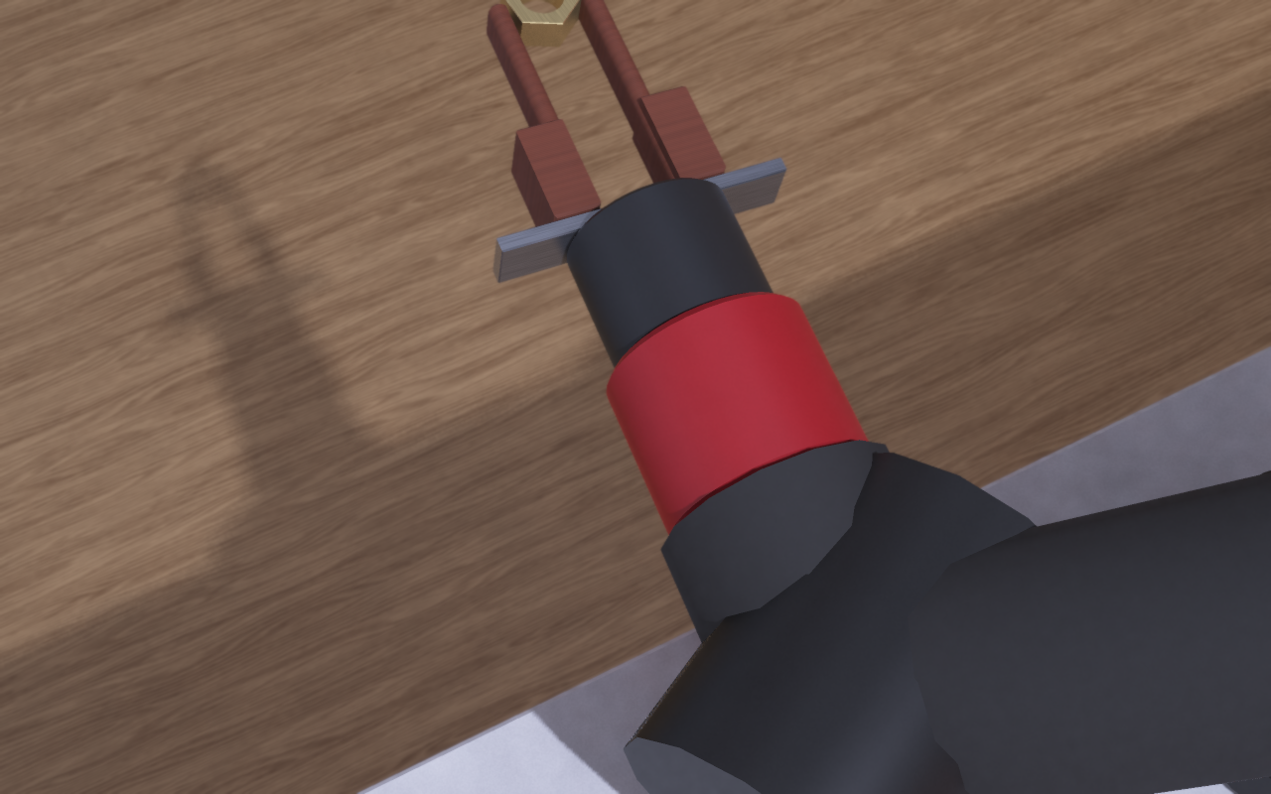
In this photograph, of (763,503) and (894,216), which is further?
(894,216)

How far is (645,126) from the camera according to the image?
61.7 cm

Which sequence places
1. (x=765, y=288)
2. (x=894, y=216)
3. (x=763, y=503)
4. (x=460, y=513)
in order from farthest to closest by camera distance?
(x=894, y=216) → (x=460, y=513) → (x=765, y=288) → (x=763, y=503)

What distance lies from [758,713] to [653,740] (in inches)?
1.34

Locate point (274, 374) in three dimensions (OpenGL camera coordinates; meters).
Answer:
(-0.355, 0.022, -1.720)

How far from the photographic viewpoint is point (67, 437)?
1.689 metres

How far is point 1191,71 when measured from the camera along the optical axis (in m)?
1.888

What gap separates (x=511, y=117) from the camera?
1.865 meters

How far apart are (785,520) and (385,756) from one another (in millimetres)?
1087

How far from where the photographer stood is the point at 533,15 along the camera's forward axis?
0.632 meters

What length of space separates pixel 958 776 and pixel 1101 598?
6.7cm

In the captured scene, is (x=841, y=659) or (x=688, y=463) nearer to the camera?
(x=841, y=659)

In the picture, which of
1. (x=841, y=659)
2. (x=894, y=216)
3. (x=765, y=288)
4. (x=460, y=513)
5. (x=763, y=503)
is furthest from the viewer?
(x=894, y=216)

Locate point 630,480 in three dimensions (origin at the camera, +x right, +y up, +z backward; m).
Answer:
(-0.005, -0.080, -1.663)

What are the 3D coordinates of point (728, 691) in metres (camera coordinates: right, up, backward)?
(0.026, -0.084, -0.498)

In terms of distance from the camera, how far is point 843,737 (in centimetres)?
48.2

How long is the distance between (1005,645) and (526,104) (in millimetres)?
263

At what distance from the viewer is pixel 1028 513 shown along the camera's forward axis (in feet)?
2.208

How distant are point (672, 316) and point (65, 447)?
49.48 inches

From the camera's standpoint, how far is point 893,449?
167.7cm

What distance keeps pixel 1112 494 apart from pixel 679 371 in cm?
21.7

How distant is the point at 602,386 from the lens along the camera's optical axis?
171.1cm
